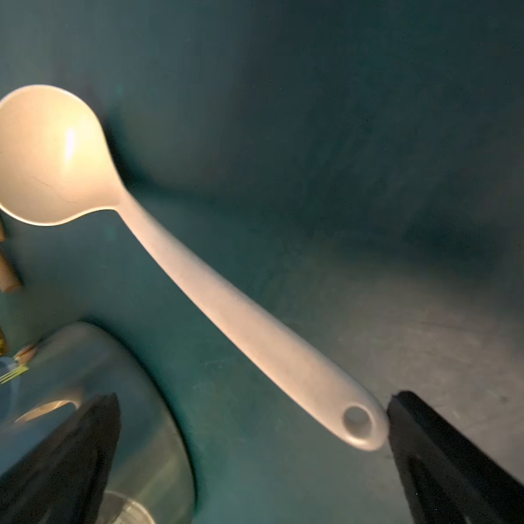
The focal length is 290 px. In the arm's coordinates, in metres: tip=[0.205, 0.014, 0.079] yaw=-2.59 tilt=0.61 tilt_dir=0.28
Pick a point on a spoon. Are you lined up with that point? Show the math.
Spoon: at (236, 327)
Spot straight below the gripper: (277, 381)
Offset right in the picture ≈ -0.023 m
Offset up in the picture ≈ 0.012 m
Picture right, in the arm's axes = (cos(yaw), sin(yaw)) = (cos(-2.59), sin(-2.59)) = (-0.852, -0.524)
Picture up, in the arm's axes = (-sin(yaw), cos(yaw)) = (0.524, -0.852)
Move = offset right * picture right + offset up * picture up = -0.023 * (-0.852, -0.524) + 0.012 * (0.524, -0.852) = (0.026, 0.002) m
Target = tip + move = (0.205, 0.014) + (0.026, 0.002) = (0.231, 0.016) m
Length of the move = sqrt(0.026^2 + 0.002^2) = 0.026 m
Lined up (within 0.02 m)? 0.026 >= 0.02, so no
